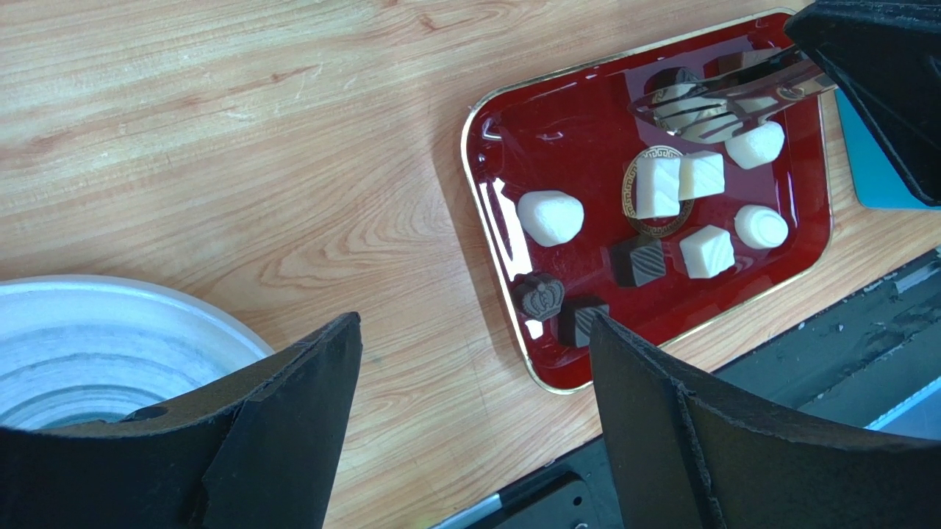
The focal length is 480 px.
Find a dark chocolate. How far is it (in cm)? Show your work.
Position in the image: (540, 291)
Edges: (521, 283), (559, 309)
Span in pixels = sqrt((559 - 521)**2 + (309 - 283)**2) = 46 px
Real span ~ 2.5 cm
Depth = focal length * real span / span in pixels = 480 * 2.5 / 46 = 26.1 cm
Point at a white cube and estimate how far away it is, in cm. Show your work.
Position in the image: (707, 250)
Edges: (683, 258), (731, 245)
Span in pixels = sqrt((731 - 683)**2 + (258 - 245)**2) = 50 px
Real span ~ 2.9 cm
Depth = focal length * real span / span in pixels = 480 * 2.9 / 50 = 27.8 cm
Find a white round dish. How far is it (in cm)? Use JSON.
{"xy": [115, 342], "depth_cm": 19.7}
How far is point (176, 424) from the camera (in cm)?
6.5
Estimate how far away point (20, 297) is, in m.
0.17
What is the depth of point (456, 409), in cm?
26.7
